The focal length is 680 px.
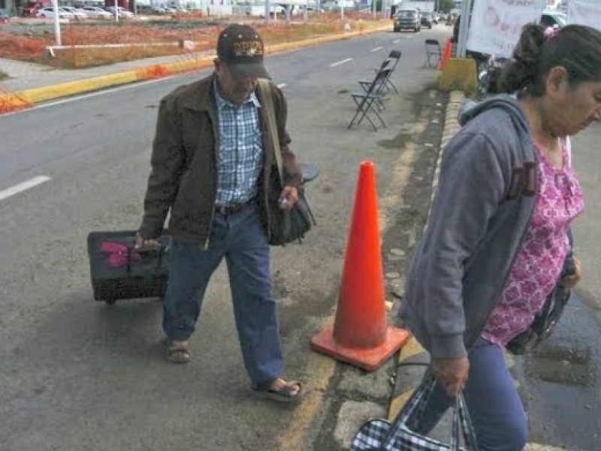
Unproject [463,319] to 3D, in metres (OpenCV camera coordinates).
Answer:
(0.43, 0.25, 1.80)

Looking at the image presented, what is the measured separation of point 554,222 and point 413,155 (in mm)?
6978

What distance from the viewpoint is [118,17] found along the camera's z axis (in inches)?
2172

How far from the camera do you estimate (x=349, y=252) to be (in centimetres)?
357

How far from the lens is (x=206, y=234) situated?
9.57ft

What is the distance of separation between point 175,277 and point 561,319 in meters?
2.51

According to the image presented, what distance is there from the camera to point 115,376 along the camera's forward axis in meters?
3.41

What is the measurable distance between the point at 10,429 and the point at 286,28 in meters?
36.9

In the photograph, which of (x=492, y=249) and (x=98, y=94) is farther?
(x=98, y=94)

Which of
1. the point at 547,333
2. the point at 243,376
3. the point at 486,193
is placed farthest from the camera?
the point at 243,376

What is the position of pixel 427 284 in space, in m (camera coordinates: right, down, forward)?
(0.34, 0.16, 1.81)

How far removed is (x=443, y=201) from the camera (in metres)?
1.77

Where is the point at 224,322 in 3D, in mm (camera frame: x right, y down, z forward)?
(-450, 574, 4023)

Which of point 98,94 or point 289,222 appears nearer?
point 289,222

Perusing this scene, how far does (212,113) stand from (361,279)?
4.14 feet

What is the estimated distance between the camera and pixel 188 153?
289cm

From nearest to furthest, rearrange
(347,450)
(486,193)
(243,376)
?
(486,193), (347,450), (243,376)

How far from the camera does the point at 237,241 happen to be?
9.87 feet

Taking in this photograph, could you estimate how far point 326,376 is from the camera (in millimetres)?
3465

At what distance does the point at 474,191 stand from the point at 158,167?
163 cm

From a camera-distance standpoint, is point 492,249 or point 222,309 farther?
point 222,309

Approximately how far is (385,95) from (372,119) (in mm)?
3021

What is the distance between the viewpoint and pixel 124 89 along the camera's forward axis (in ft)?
47.5
